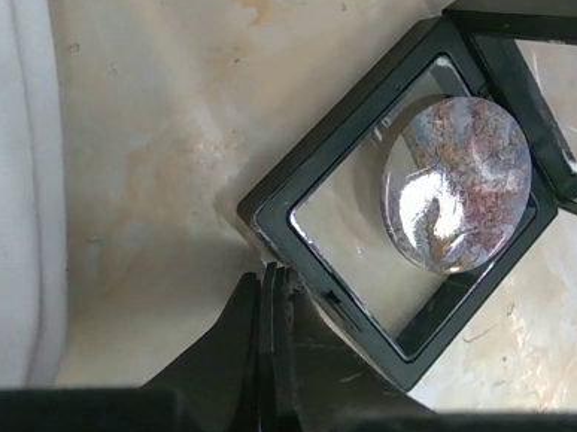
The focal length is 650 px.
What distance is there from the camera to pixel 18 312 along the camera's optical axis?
11.8 cm

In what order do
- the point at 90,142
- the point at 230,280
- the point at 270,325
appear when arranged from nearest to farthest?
the point at 270,325 < the point at 90,142 < the point at 230,280

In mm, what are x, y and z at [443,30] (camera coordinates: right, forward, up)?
(37, 156, 45)

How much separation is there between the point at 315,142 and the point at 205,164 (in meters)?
0.026

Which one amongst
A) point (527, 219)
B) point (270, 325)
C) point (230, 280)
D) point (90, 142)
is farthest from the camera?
point (527, 219)

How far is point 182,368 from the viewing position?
9.0 cm

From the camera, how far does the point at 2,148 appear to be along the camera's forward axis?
0.379 feet

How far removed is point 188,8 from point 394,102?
5.3cm

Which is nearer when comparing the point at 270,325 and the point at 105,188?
the point at 270,325

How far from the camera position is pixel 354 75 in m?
0.155

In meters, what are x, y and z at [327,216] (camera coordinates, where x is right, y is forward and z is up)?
(0.009, 0.159, 0.000)

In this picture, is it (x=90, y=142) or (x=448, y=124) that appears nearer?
(x=90, y=142)

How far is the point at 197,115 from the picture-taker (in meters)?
0.139

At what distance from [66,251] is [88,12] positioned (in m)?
0.047

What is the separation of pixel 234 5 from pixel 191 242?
0.053m

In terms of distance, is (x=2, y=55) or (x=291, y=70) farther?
(x=291, y=70)

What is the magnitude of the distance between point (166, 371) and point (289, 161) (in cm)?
7.2

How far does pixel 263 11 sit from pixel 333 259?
0.062 metres

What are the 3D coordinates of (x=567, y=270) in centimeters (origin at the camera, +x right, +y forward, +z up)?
(8.8, 20.7, -1.7)

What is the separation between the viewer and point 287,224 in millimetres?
148

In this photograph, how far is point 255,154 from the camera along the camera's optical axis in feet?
0.483

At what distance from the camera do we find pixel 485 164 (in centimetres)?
15.8

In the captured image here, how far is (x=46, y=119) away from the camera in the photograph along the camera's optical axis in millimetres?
117
